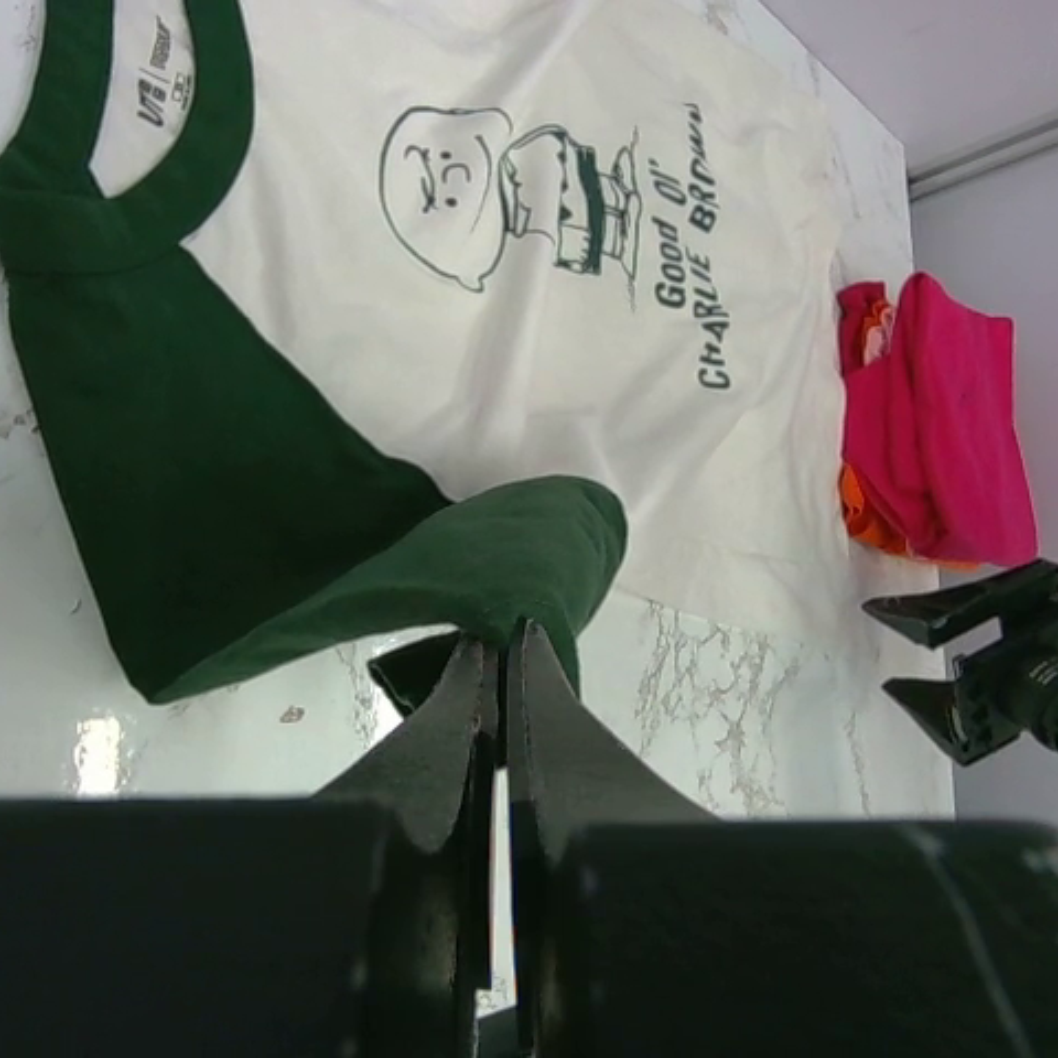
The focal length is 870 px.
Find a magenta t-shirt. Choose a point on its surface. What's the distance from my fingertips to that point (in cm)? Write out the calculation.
Where the fingertips would meet: at (502, 642), depth ~ 14.9 cm
Magenta t-shirt: at (955, 430), depth ~ 69.1 cm
Ahead = object depth - fingertip depth = 69.1 - 14.9 = 54.2 cm
Right of the fingertips ~ 35.9 cm
Down from the fingertips ~ -10.2 cm
Total distance = sqrt(ahead**2 + right**2 + down**2) = sqrt(54.2**2 + 35.9**2 + (-10.2)**2) = 65.8 cm
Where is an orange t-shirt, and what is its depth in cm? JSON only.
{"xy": [865, 519], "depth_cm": 68.9}
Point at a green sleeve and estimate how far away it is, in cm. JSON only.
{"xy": [234, 510], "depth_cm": 33.1}
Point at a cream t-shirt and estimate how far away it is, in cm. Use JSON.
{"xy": [347, 331], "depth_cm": 38.0}
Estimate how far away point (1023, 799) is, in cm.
81.0
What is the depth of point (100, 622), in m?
0.297
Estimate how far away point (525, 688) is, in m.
0.112
